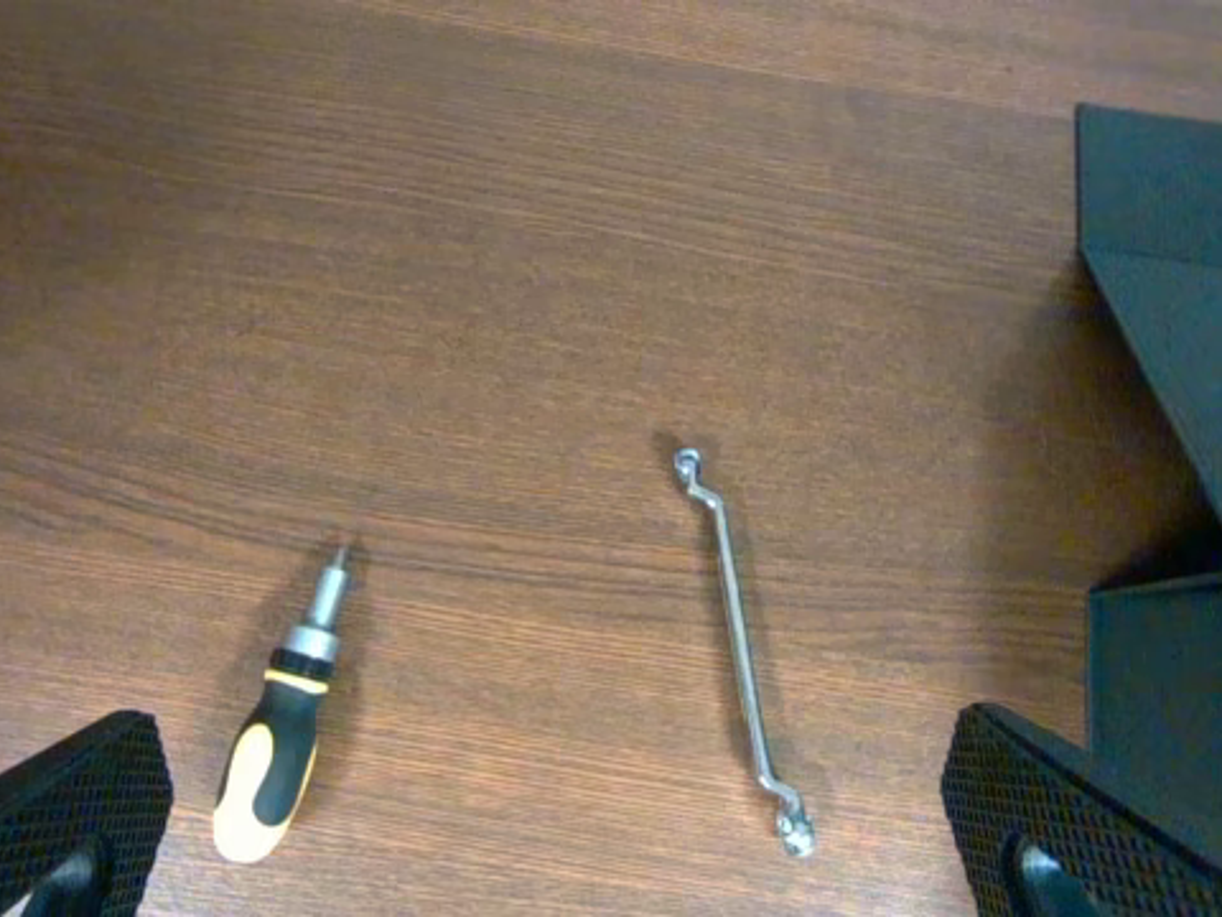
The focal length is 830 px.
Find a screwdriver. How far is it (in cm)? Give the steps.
Pixel: (273, 747)
Edge pixels: (240, 861), (330, 563)
Size in the image = √((330 − 240)² + (861 − 563)²) = 311 px
Actual size ≈ 11.1 cm
Distance = focal length × actual size / size in the image = 830 × 11.1 / 311 = 29.6 cm
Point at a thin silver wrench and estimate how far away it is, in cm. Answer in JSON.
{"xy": [795, 829], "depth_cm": 31.5}
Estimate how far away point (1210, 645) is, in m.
0.285
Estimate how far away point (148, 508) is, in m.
0.347
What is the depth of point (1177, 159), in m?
0.405
